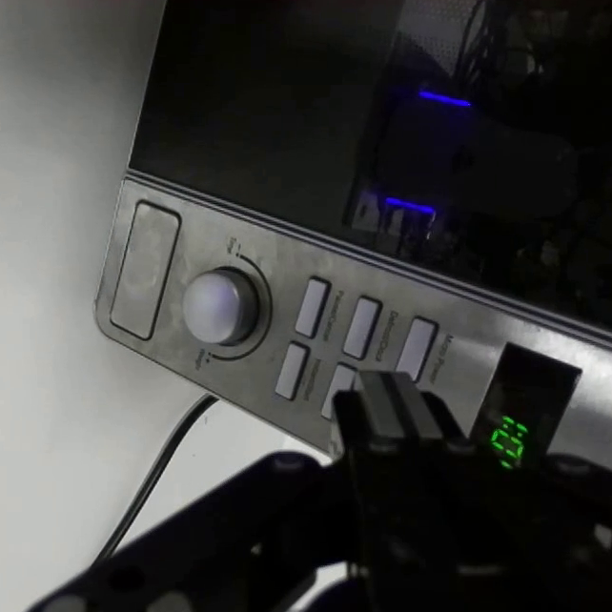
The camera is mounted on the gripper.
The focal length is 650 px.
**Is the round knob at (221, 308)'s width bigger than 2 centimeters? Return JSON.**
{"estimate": true}

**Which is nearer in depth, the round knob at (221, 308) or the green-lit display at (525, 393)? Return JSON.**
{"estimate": "green-lit display"}

